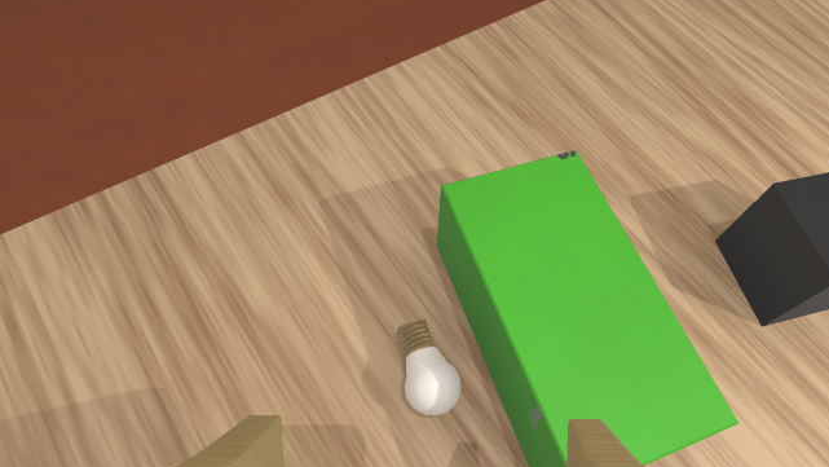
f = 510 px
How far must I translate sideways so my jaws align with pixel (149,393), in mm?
left by 124 millimetres
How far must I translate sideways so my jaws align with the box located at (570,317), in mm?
right by 47 millimetres
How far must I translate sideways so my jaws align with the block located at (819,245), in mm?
right by 156 millimetres
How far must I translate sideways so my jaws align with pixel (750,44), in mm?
right by 199 millimetres
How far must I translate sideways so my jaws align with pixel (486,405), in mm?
right by 17 millimetres
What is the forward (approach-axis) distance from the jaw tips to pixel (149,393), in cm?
9.6 centimetres
